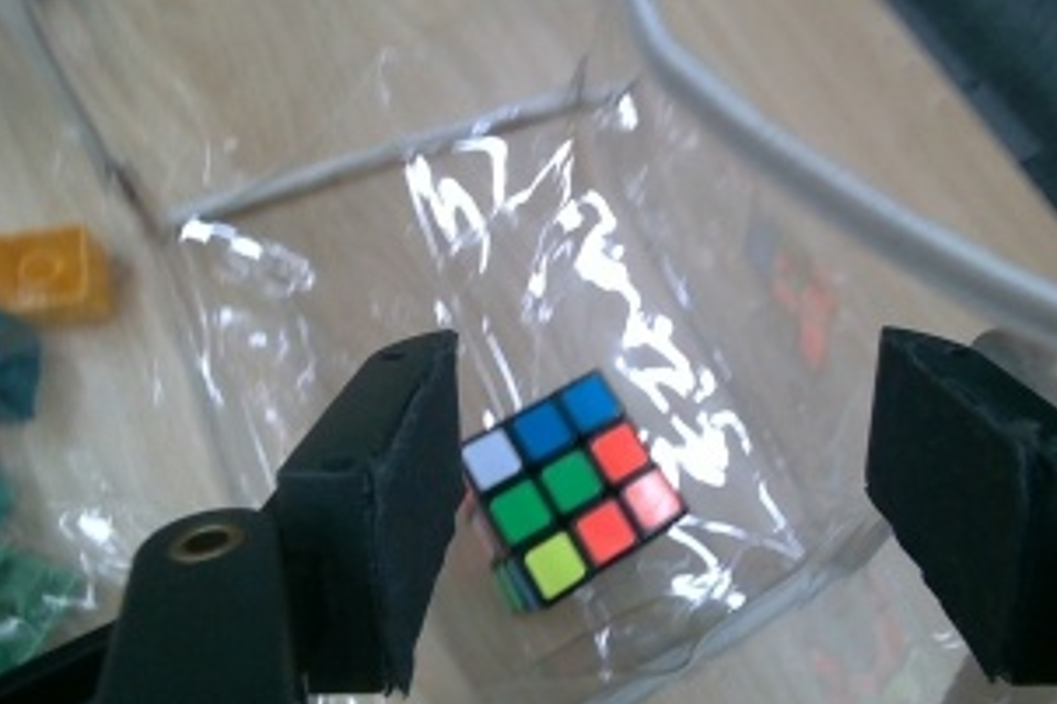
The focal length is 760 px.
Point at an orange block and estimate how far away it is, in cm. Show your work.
Position in the image: (47, 264)
Edge pixels: (49, 232), (49, 320)
Size in pixels = 320 - 232 = 88 px
Physical size ≈ 3.2 cm
Distance from the camera = focal length · physical size / size in pixels = 760 · 3.2 / 88 = 27.6 cm
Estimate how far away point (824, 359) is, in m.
0.34
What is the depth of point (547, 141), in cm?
35.3
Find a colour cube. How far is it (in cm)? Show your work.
Position in the image: (575, 495)
Edge pixels: (488, 536), (639, 440)
Size in pixels = √((639 - 488)² + (536 - 440)²) = 179 px
Physical size ≈ 5.5 cm
Distance from the camera = focal length · physical size / size in pixels = 760 · 5.5 / 179 = 23.4 cm
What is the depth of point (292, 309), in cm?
30.1
